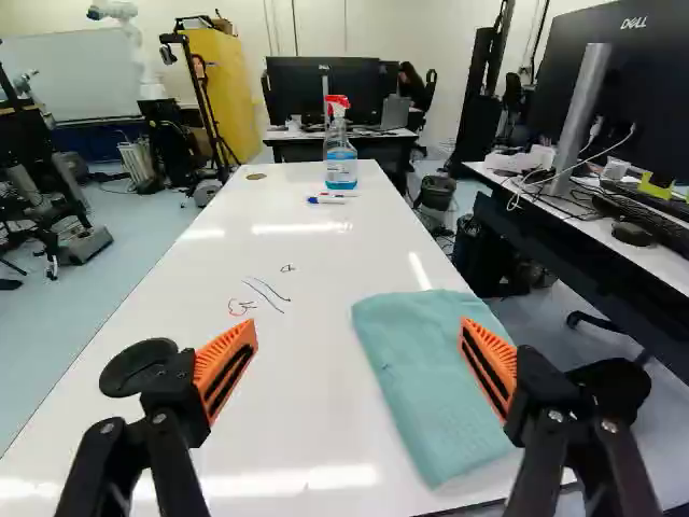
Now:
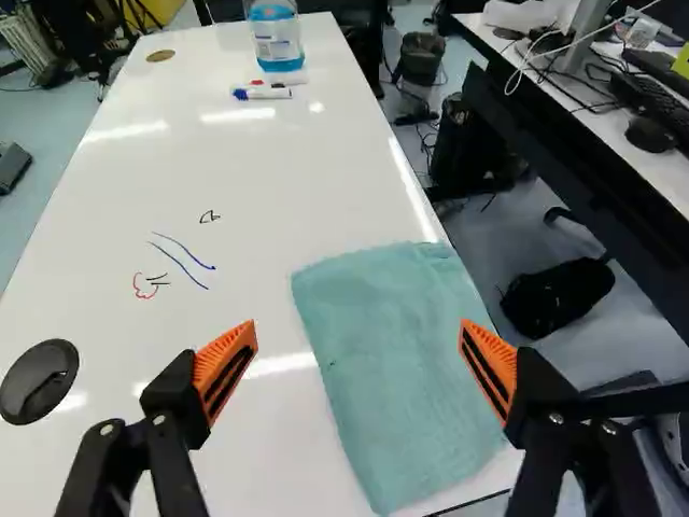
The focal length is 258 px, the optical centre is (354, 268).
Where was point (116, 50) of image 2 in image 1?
[204, 174]
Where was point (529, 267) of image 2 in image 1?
[560, 370]
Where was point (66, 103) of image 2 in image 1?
[155, 205]
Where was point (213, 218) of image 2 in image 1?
[290, 269]
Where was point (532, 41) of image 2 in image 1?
[524, 176]
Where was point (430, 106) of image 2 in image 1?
[445, 225]
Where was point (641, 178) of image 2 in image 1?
[631, 263]
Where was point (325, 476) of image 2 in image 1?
[382, 458]
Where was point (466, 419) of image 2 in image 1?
hidden
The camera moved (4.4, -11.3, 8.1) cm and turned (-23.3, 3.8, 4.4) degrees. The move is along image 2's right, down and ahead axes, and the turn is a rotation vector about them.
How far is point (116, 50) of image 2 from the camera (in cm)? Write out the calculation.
Same point in image 1: (204, 174)
Lens distortion: too large to triangulate
Estimated depth: about 197.1 cm
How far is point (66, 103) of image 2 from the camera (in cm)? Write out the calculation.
Same point in image 1: (155, 205)
Lens distortion: too large to triangulate
Estimated depth: about 204.4 cm
